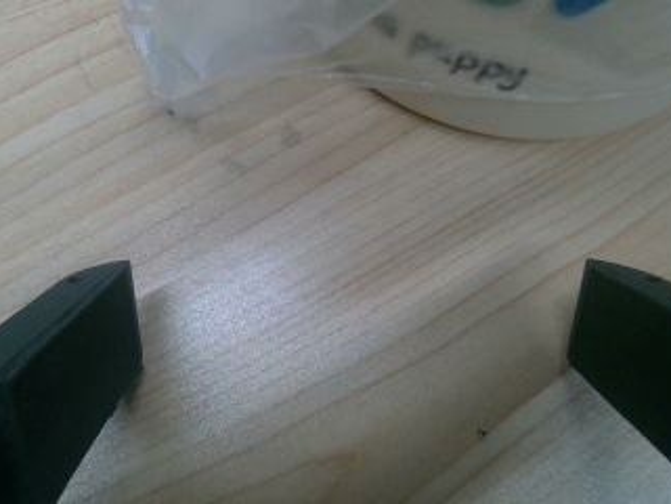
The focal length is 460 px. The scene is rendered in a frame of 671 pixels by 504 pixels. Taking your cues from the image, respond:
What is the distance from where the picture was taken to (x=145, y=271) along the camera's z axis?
0.331ft

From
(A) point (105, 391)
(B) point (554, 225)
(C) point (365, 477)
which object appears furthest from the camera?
(B) point (554, 225)

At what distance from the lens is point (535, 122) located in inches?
4.56

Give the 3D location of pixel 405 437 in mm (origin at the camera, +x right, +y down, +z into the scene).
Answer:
(14, 39, 96)

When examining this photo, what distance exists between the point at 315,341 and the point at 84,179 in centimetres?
6.8

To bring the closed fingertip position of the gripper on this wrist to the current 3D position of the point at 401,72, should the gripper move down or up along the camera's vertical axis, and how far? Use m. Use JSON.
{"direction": "up", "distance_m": 0.049}

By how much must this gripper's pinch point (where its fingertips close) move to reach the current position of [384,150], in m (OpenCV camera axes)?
(0.010, -0.034, 0.004)

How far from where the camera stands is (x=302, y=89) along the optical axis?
0.121 metres

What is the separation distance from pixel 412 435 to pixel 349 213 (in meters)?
0.052

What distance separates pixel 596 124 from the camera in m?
0.119

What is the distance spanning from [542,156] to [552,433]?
0.223 feet

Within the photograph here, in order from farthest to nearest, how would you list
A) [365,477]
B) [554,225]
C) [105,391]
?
[554,225], [365,477], [105,391]

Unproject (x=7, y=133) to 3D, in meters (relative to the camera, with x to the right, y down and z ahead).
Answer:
(-0.082, -0.030, 0.108)

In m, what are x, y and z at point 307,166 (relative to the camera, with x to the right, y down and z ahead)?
(-0.007, -0.021, 0.114)

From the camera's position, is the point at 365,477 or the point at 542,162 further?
the point at 542,162

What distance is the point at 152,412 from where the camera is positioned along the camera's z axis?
3.62 inches

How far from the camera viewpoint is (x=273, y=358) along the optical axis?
98 millimetres

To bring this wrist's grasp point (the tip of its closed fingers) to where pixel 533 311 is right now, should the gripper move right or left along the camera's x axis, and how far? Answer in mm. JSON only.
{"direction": "right", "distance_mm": 43}

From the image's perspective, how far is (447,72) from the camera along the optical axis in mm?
101

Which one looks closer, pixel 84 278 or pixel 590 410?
pixel 84 278

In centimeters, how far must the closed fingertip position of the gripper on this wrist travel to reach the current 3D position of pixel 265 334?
2.5

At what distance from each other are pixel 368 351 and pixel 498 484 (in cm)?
3.7

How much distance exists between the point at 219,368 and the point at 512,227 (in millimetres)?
77

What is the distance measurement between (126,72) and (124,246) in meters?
0.049

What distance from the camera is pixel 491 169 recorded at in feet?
0.391

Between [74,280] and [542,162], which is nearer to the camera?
[74,280]

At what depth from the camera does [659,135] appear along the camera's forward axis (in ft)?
0.419
